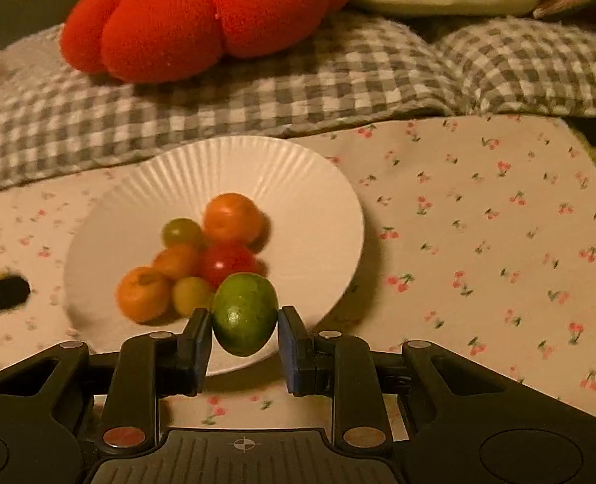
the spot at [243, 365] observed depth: 20.3 centimetres
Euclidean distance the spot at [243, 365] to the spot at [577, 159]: 33.4 centimetres
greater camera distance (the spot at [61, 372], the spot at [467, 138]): the spot at [467, 138]
